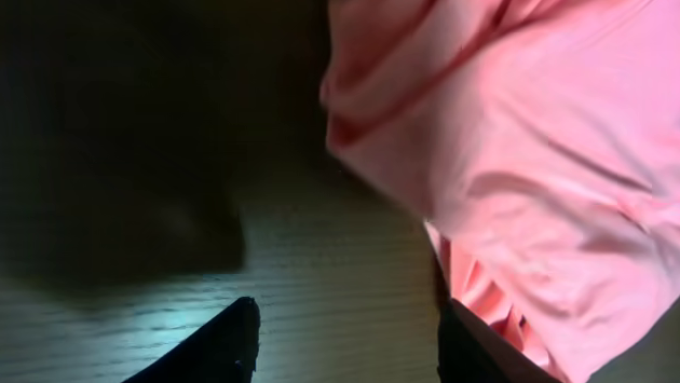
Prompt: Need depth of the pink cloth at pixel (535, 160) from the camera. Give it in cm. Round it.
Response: Around 15 cm

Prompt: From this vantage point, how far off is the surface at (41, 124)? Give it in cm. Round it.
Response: Around 8 cm

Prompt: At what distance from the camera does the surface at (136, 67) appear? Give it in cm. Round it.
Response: Around 9 cm

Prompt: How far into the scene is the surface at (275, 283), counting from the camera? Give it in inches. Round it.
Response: Around 5 in

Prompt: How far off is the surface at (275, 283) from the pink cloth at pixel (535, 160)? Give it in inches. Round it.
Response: Around 5 in

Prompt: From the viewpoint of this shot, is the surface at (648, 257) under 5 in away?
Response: No

